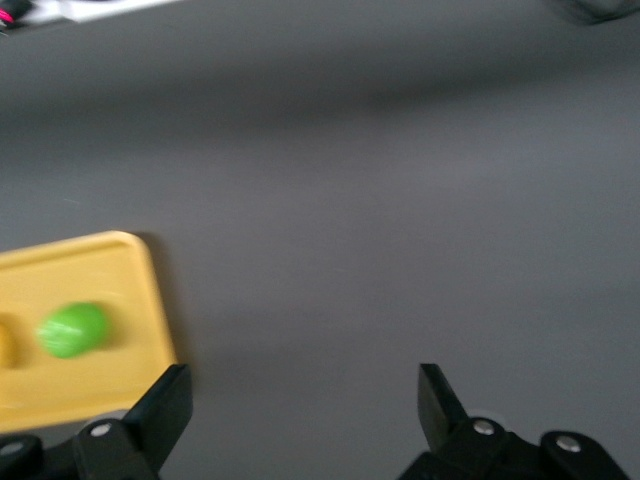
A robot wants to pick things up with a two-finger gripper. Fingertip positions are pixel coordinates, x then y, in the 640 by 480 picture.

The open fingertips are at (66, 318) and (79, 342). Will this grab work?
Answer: No

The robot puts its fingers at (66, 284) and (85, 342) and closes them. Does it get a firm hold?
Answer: No

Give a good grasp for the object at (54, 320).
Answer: [[57, 302], [88, 358]]

